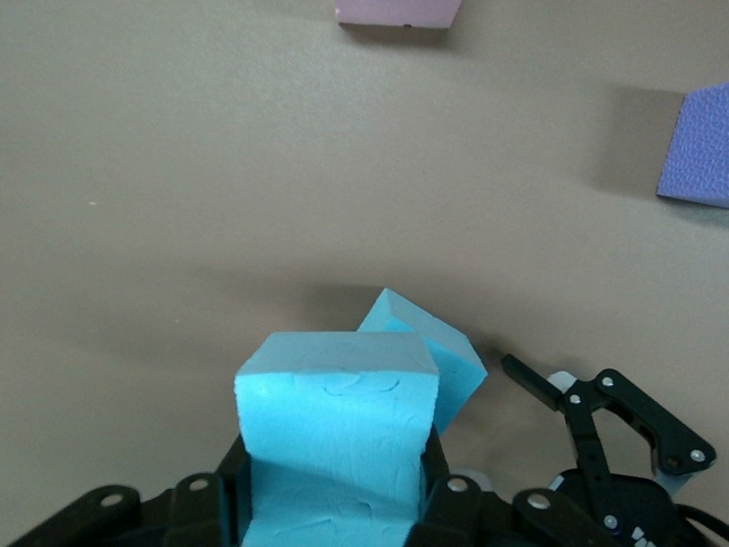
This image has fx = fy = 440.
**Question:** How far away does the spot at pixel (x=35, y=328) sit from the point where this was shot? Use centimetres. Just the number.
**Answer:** 28.4

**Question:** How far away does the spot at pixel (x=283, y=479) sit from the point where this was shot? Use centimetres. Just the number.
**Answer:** 13.4

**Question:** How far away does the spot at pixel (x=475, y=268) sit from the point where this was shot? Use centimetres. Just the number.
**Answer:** 27.9

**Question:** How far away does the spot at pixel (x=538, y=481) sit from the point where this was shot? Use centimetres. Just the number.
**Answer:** 31.2

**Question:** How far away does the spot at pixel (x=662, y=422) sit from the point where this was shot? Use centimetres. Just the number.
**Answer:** 21.5

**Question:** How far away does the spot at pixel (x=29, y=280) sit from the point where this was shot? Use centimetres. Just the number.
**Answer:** 27.7

